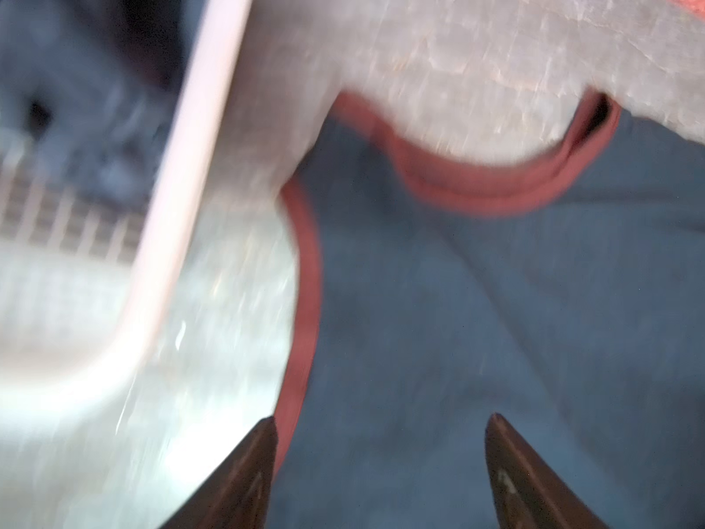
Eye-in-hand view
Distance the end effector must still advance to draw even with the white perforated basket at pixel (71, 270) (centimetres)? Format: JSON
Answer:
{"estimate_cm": 10.2}
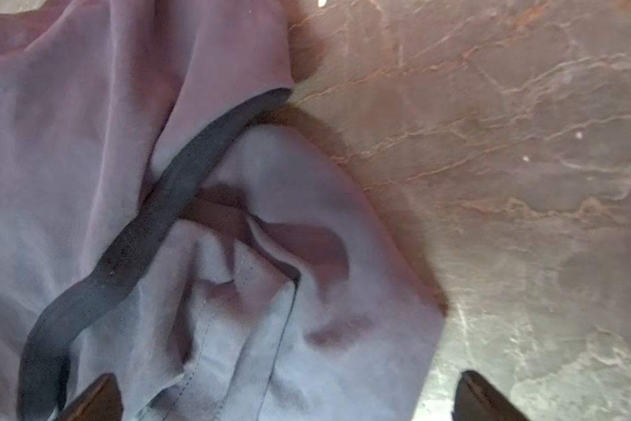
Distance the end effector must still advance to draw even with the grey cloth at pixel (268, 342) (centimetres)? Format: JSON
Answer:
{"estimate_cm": 5.2}
